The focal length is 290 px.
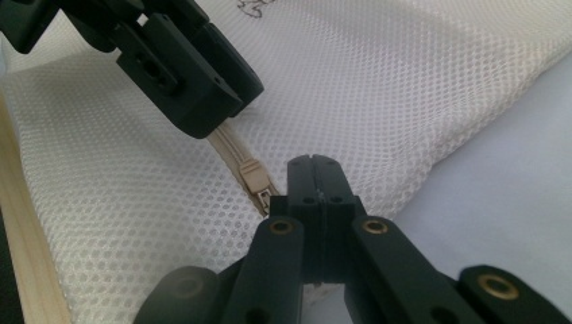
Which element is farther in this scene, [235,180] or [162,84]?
[235,180]

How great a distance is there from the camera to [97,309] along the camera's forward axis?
92mm

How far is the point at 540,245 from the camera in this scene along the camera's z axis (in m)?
0.127

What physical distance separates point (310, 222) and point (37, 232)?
172 mm

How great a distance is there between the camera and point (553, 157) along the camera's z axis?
150 millimetres

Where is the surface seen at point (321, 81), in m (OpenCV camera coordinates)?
(0.024, -0.052, 0.191)

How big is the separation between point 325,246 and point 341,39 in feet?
0.593

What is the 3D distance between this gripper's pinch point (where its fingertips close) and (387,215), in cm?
3.5

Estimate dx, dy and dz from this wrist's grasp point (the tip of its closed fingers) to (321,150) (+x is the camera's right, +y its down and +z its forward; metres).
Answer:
(0.010, -0.012, 0.040)

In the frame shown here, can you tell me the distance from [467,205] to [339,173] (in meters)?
0.088

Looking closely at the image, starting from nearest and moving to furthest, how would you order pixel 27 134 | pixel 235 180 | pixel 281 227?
pixel 281 227 < pixel 235 180 < pixel 27 134

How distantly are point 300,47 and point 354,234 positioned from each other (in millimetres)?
177

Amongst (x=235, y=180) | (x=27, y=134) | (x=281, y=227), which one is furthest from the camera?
(x=27, y=134)

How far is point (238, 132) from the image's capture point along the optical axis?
158 mm

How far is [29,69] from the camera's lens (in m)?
0.189

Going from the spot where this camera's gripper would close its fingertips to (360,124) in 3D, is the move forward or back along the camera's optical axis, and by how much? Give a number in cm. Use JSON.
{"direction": "forward", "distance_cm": 5.3}

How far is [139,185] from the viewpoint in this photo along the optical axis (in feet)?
0.417

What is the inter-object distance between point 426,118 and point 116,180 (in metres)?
0.159

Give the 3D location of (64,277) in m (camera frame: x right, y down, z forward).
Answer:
(-0.075, 0.039, 0.098)

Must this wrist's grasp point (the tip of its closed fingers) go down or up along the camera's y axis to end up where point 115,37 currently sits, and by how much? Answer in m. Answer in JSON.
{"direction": "up", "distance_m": 0.040}

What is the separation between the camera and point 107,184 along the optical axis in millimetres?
129

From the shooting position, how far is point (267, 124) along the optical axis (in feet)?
0.543

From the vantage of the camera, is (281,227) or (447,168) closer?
(281,227)

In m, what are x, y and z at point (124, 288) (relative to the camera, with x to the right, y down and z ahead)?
(-0.053, 0.042, 0.096)

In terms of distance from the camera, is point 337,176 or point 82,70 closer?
point 337,176

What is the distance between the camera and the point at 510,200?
0.139 meters

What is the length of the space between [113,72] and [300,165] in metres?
0.156
